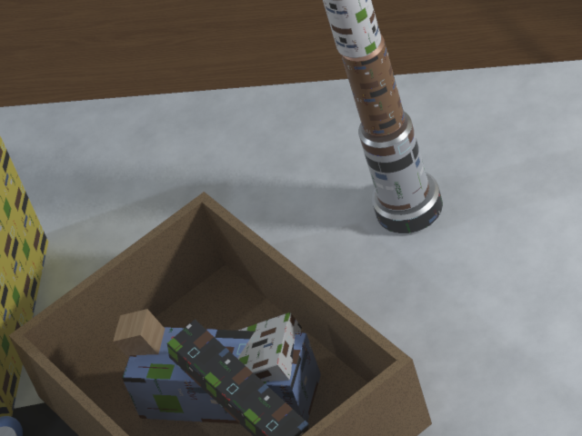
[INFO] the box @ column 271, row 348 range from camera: 2.72 m
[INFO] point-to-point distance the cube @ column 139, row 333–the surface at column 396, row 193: 0.37 m
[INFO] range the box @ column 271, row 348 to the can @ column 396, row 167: 0.29 m
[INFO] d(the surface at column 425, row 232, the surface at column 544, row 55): 1.51 m
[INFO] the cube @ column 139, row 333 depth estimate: 2.75 m
